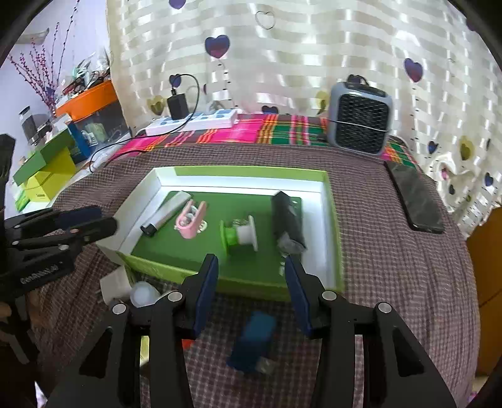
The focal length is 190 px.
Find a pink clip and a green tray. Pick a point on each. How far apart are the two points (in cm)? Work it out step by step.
Pink clip: pixel (189, 221), depth ≈ 20.5 cm
Green tray: pixel (260, 268), depth ≈ 17.3 cm
Offset across the image ≈ 8.7 cm
Depth offset = 20.5 − 17.3 = 3.2 cm
Distance = √(offset across the image² + depth offset²) = √(8.7² + 3.2²) = 9.3 cm
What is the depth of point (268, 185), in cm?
24.2
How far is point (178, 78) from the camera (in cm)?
43.7
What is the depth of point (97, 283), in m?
0.164
